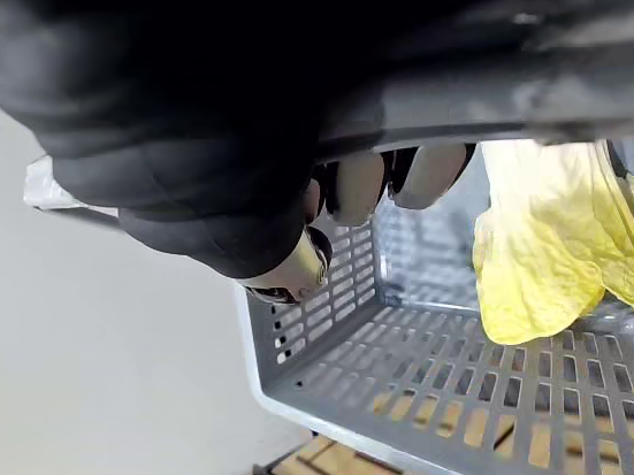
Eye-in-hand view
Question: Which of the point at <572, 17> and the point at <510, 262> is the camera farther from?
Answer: The point at <510, 262>.

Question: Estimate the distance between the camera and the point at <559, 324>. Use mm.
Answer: 254 mm.

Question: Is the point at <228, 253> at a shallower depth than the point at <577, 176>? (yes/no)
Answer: Yes.

